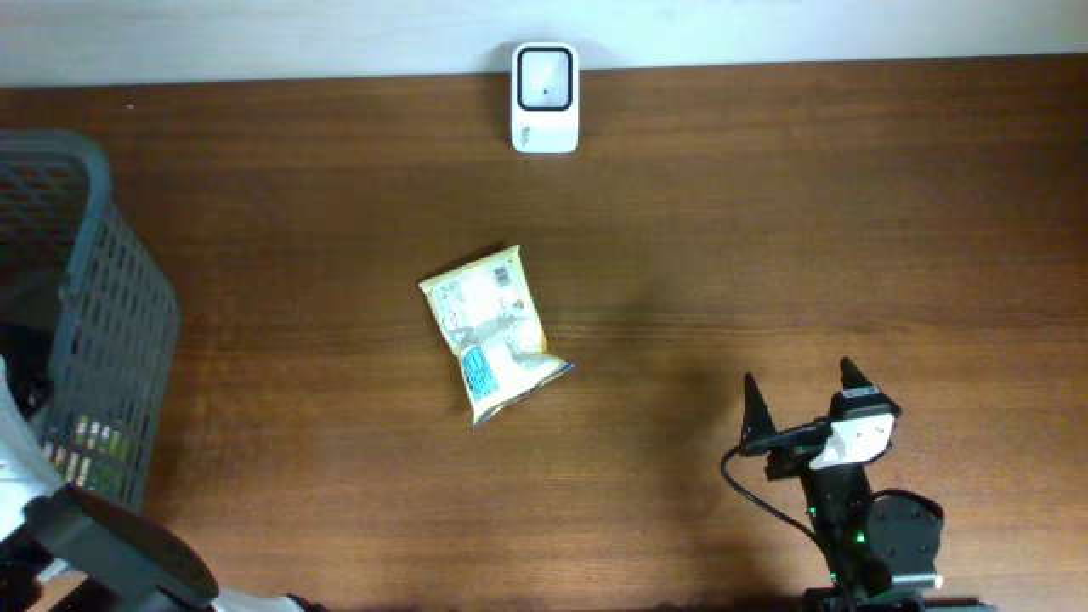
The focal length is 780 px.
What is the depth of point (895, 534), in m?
0.597
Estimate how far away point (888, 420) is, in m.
0.728
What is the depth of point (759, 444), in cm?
70.4
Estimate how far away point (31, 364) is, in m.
0.651
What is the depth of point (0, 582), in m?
0.426
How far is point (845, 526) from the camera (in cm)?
64.7
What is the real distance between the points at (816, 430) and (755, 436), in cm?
5.6
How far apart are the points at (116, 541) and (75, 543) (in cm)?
1.9
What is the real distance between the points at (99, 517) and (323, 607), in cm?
32.6
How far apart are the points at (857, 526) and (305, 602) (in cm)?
48.0
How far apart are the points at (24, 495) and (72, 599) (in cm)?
7.5
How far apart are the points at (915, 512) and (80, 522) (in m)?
0.571
